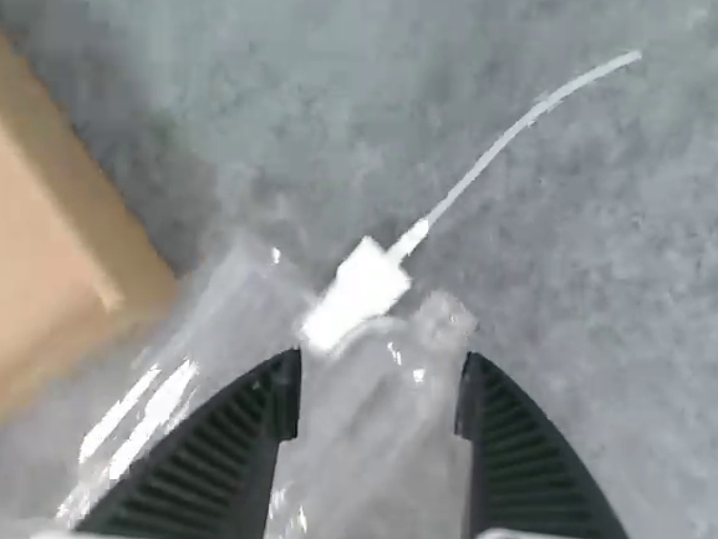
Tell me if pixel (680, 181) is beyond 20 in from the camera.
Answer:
No.
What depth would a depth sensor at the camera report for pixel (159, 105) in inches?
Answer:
8.1
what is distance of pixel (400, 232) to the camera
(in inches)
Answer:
8.2
